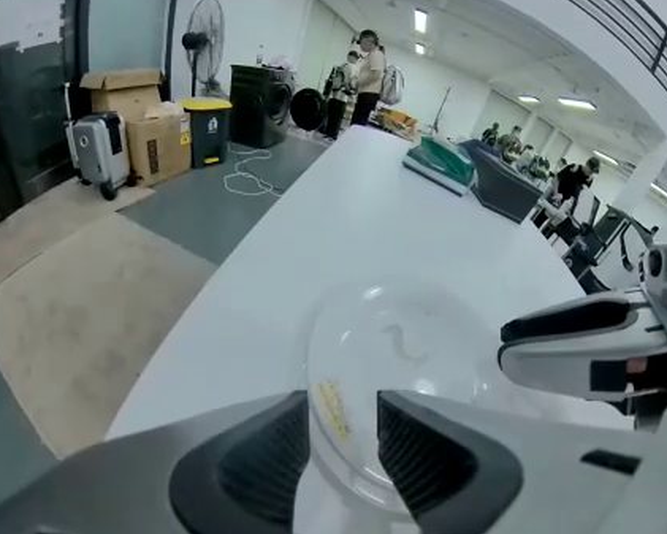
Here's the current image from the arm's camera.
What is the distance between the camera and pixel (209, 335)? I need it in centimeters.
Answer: 14.3cm
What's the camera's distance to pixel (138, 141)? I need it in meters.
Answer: 1.236m
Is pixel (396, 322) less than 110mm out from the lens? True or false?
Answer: false
